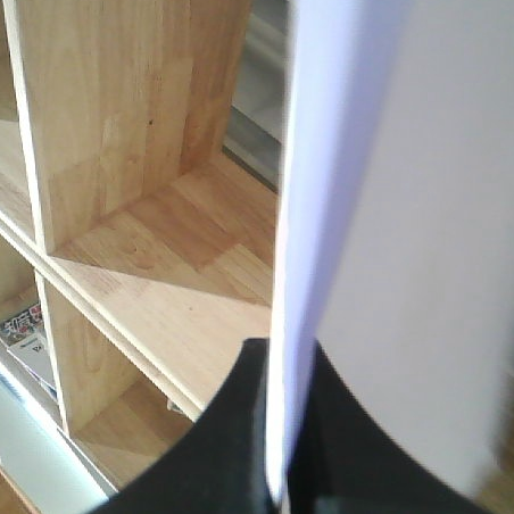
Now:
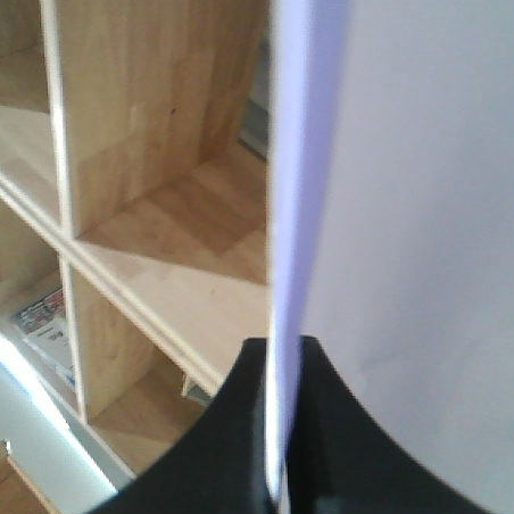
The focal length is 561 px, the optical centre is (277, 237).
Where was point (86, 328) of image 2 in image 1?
[66, 342]
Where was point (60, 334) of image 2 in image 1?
[43, 347]
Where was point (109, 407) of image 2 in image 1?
[93, 420]
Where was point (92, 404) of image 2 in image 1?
[75, 417]
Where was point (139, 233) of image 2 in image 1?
[116, 247]
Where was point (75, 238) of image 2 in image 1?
[49, 253]
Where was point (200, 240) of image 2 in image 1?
[180, 254]
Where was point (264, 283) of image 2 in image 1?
[247, 298]
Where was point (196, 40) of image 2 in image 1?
[172, 50]
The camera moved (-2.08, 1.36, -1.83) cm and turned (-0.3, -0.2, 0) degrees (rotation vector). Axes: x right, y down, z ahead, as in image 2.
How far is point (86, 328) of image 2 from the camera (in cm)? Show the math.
Match in image 1: (66, 342)
Lens distortion: small
Corrected for the turn = (66, 342) rotated by (0.3, 0.2, 0) degrees = (68, 339)
Disparity in x = 68 - 86 = -18 px
Pixels from centre = 68 - 277 = -209 px
Depth = (focal length * move right - pixels from centre * move ahead) / disparity = (561 * (-2.08) - (-209) * (-1.83)) / (-18) = (-1166.88 - 382.47) / (-18) = -1549.35 / (-18) = 86.1 cm
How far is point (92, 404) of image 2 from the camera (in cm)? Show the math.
Match in image 1: (75, 417)
Lens distortion: small
Corrected for the turn = (75, 417) rotated by (0.3, 0.2, 0) degrees = (78, 414)
Disparity in x = 78 - 92 = -14 px
Pixels from centre = 78 - 277 = -199 px
Depth = (focal length * move right - pixels from centre * move ahead) / disparity = (561 * (-2.08) - (-199) * (-1.83)) / (-14) = (-1166.88 - 364.17) / (-14) = -1531.05 / (-14) = 109.4 cm
